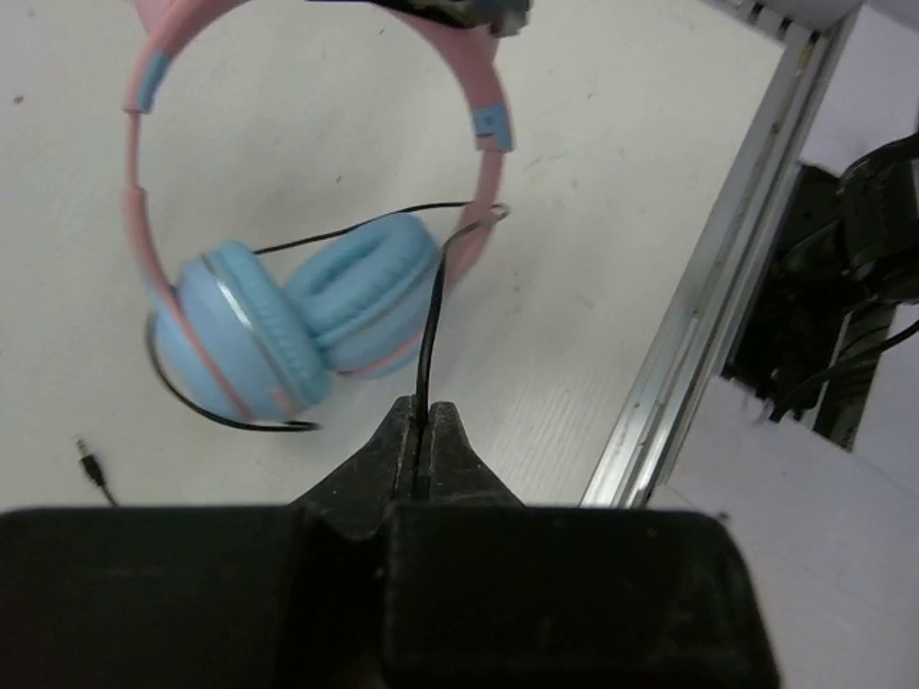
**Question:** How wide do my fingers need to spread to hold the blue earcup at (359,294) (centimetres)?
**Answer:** 6.9 cm

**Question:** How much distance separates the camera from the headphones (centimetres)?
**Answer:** 22.3 cm

